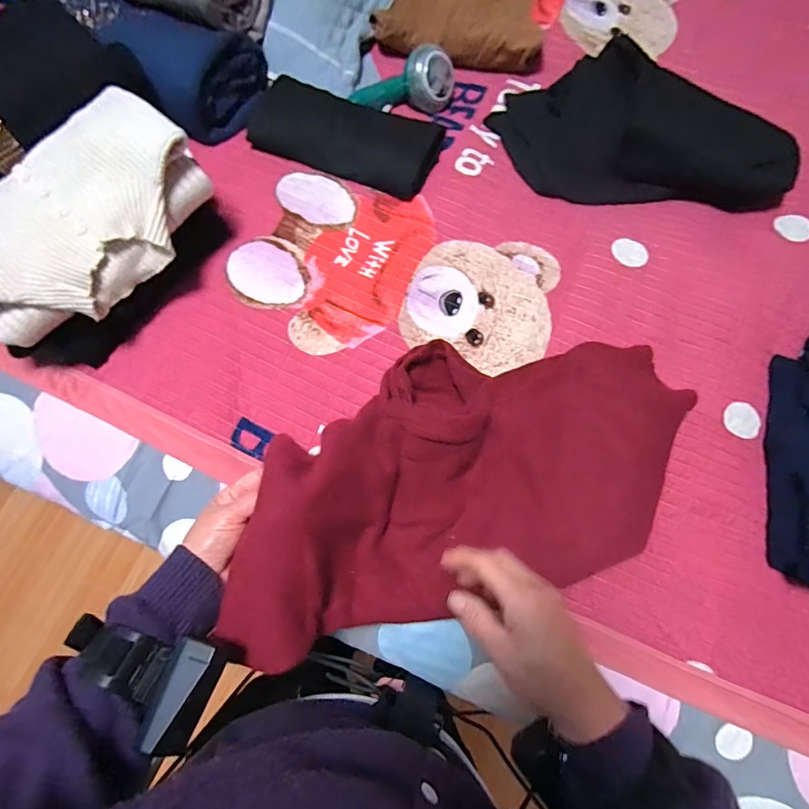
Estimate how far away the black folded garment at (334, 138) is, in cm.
55.4
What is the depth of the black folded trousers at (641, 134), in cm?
60.4
